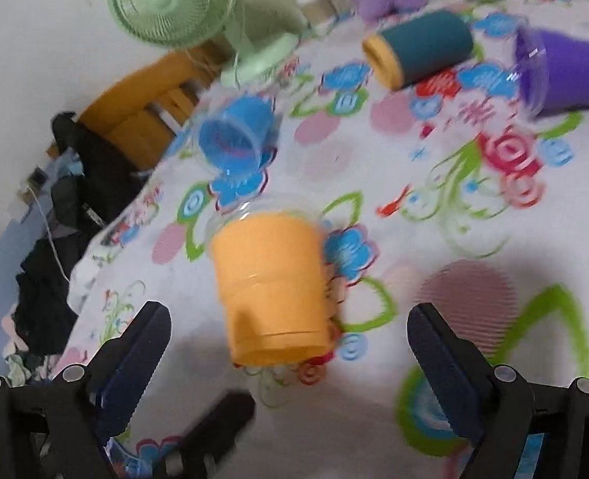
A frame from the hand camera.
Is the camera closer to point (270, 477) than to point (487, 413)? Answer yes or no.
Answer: no
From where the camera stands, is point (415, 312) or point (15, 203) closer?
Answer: Point (415, 312), I think.
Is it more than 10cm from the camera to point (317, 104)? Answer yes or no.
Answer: yes
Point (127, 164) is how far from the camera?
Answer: 97.9cm from the camera.
